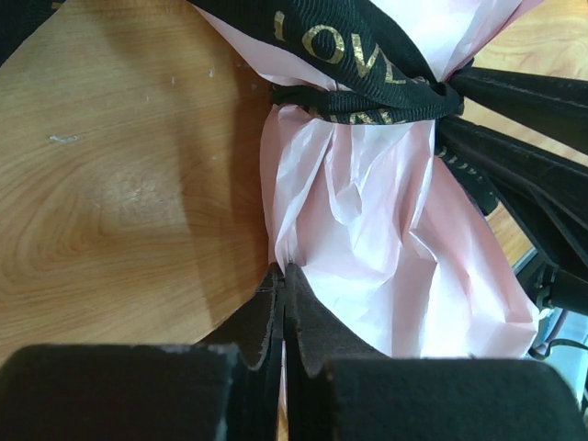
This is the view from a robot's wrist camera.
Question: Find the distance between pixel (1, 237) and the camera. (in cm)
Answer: Somewhere near 10.4 cm.

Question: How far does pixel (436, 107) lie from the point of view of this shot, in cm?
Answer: The camera is 11.7 cm from pixel (436, 107).

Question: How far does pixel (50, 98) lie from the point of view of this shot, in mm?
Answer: 105 mm or so.

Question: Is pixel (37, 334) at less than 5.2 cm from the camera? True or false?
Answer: false

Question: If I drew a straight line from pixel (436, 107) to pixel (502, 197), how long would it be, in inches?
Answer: 2.1 in or so.

